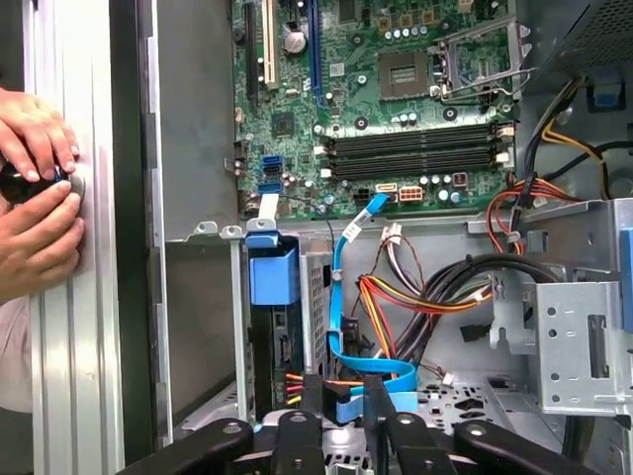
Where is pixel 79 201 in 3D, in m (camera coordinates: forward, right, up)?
(0.426, -0.261, 0.045)

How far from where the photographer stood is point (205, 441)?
9.7 centimetres

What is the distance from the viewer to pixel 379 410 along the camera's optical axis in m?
0.121

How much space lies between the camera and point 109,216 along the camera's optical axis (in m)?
0.428

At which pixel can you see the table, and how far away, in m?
(74, 328), 0.437 m

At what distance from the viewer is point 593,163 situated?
0.313 meters

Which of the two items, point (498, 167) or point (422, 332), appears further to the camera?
point (498, 167)

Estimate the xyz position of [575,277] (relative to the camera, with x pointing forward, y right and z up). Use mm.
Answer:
(216, 145, -19)

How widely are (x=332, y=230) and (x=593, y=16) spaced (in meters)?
0.231

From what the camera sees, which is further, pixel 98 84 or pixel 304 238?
pixel 98 84

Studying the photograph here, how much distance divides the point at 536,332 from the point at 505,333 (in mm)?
108

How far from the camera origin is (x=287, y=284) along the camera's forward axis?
21.5 centimetres

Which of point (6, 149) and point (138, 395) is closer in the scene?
point (138, 395)

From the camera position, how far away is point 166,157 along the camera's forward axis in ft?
0.900

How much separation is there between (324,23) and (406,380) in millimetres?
319

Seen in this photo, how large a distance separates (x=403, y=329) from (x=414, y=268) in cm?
5.5

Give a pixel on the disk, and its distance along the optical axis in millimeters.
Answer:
[274,328], 220 millimeters

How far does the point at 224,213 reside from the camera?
0.353m

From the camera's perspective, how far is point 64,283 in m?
0.440
